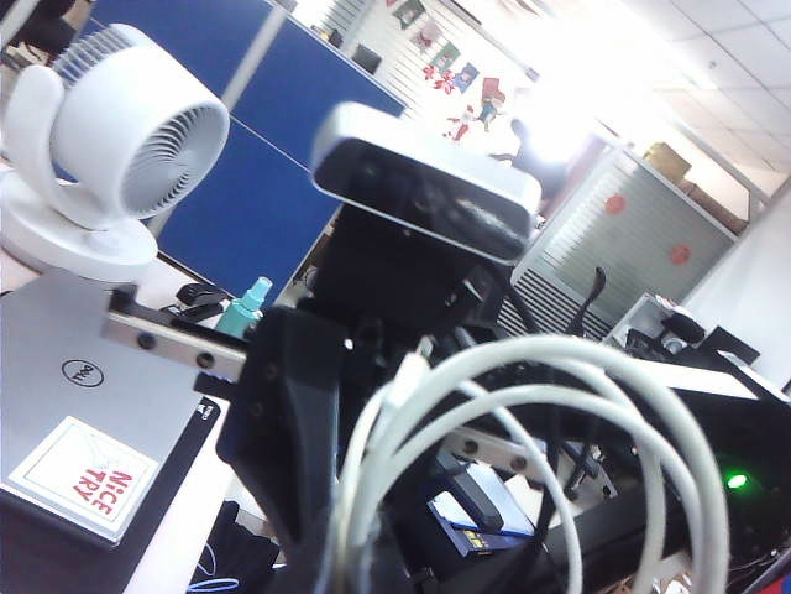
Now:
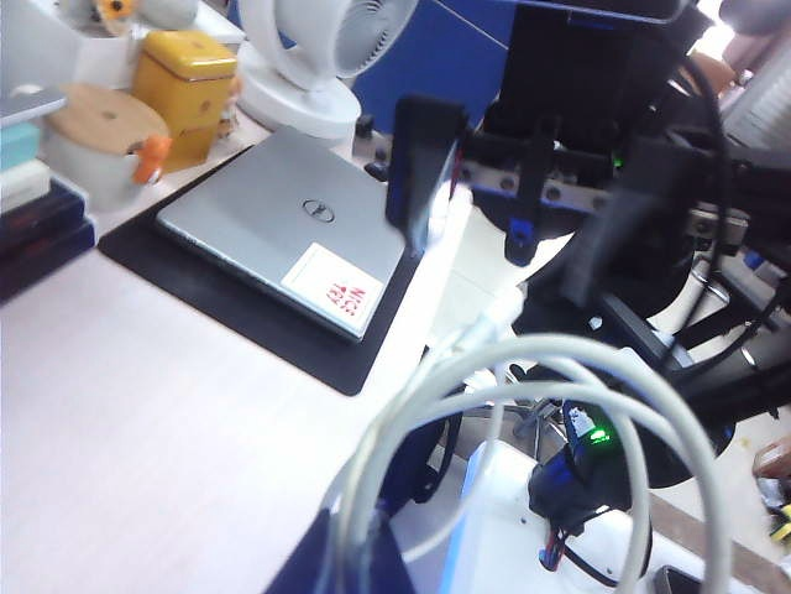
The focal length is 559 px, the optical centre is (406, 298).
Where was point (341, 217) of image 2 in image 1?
[115, 378]
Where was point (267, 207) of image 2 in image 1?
[9, 372]
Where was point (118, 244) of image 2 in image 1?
out of view
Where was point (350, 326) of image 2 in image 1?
[103, 527]
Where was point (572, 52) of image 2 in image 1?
moved
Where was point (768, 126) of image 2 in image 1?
[557, 263]
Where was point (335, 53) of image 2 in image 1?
[122, 195]
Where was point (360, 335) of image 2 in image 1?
[116, 539]
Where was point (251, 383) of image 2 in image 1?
out of view
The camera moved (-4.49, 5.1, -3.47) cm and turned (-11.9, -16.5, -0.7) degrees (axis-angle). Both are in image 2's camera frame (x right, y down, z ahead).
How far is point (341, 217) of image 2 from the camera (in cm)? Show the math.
Match in image 1: (115, 378)
Lens distortion: small
With the camera's turn undone = (115, 378) rotated by (11.9, 16.5, 0.7) degrees = (299, 256)
Disparity in x = 299 - 341 = -42 px
Pixels from centre = 299 - 406 = -107 px
Depth = (focal length * move right - pixels from centre * move ahead) / disparity = (559 * (-4.49) - (-107) * (-3.47)) / (-42) = (-2509.91 - 371.29) / (-42) = -2881.2 / (-42) = 68.6 cm
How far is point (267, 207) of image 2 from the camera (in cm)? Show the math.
Match in image 1: (9, 372)
Lens distortion: small
With the camera's turn undone = (9, 372) rotated by (11.9, 16.5, 0.7) degrees = (216, 249)
Disparity in x = 216 - 267 = -51 px
Pixels from centre = 216 - 406 = -190 px
Depth = (focal length * move right - pixels from centre * move ahead) / disparity = (559 * (-4.49) - (-190) * (-3.47)) / (-51) = (-2509.91 - 659.3) / (-51) = -3169.21 / (-51) = 62.1 cm
